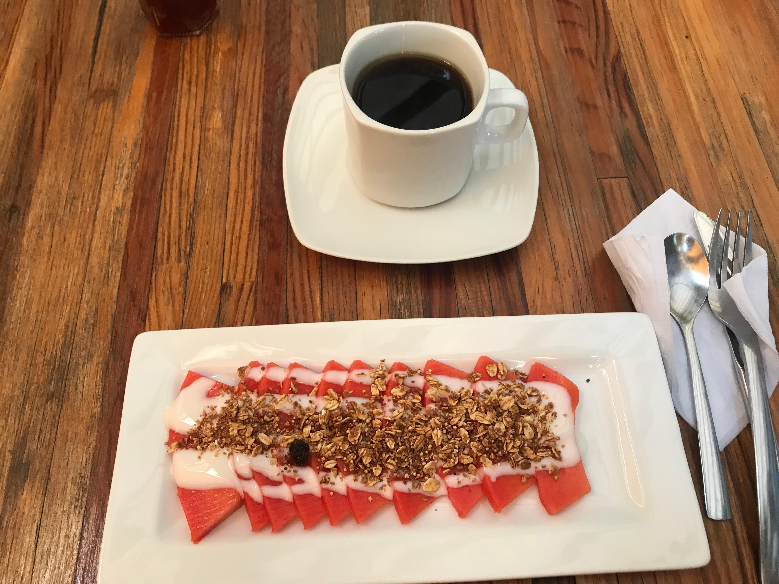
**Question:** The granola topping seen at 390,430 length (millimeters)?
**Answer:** 198 mm

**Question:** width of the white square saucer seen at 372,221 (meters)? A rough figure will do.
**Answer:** 0.15 m

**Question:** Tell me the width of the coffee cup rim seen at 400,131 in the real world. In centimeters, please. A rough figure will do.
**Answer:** 8 cm

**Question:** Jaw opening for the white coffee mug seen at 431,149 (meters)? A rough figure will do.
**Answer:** 0.10 m

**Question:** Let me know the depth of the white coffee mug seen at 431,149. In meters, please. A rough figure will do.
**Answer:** 0.33 m

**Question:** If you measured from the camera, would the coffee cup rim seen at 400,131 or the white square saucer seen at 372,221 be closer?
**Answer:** The coffee cup rim

